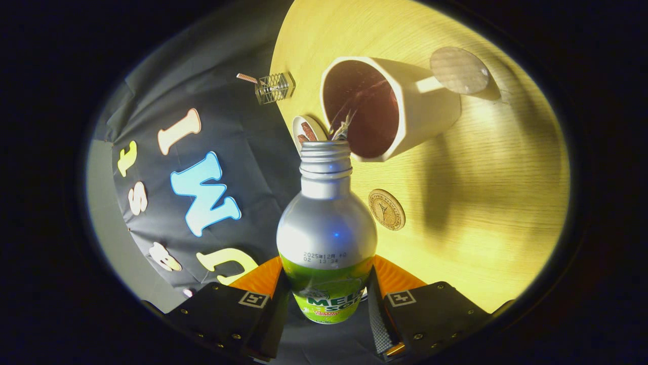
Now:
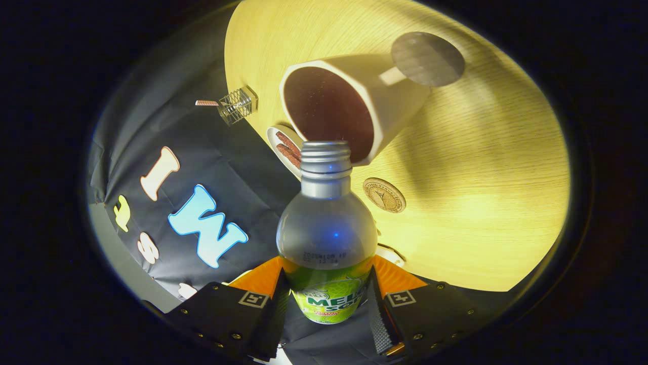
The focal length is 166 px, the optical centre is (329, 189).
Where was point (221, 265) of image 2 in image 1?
[204, 235]
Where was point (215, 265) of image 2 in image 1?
[199, 234]
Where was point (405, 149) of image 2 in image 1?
[420, 167]
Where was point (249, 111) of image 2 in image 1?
[283, 96]
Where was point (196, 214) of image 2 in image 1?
[199, 178]
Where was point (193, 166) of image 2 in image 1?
[213, 133]
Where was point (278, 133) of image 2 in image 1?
[304, 123]
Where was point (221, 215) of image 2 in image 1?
[223, 186]
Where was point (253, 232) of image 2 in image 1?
[248, 212]
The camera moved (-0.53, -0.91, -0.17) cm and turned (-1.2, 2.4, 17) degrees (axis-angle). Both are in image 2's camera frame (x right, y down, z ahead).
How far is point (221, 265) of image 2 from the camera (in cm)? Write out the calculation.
Match in image 1: (204, 235)
Lens distortion: too large to triangulate
Depth by eye: about 55.6 cm
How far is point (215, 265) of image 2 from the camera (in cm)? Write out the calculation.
Match in image 1: (199, 234)
Lens distortion: too large to triangulate
Depth by eye: about 54.6 cm
